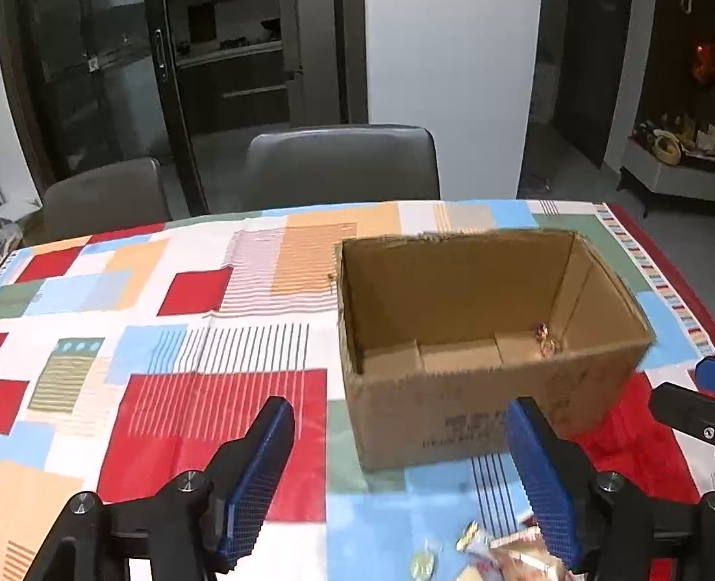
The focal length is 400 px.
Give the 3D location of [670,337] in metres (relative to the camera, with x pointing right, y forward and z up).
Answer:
(0.417, 0.413, -0.061)

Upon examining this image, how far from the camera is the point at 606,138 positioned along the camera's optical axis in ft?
7.653

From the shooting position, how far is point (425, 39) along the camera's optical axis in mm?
1133

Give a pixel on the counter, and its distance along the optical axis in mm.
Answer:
[80,445], 365 mm

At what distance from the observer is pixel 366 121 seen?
134.3 cm

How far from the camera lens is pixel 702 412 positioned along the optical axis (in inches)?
4.23

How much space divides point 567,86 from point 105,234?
11.403ft

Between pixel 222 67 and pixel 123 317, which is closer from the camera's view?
pixel 123 317

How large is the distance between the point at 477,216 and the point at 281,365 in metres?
0.415

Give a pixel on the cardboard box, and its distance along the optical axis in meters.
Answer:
[489, 419], 0.278 meters

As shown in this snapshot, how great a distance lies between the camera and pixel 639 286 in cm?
49.1

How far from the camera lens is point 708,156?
1.647 meters

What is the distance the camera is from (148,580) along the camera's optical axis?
0.257 metres

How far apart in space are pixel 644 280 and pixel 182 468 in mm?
669

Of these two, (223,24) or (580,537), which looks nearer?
(580,537)

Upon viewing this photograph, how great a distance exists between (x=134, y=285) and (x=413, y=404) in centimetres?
52.6

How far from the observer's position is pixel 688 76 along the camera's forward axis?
159.3 cm

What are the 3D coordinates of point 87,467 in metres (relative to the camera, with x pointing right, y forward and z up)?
(-0.313, 0.344, -0.194)

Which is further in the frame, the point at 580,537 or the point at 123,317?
the point at 123,317
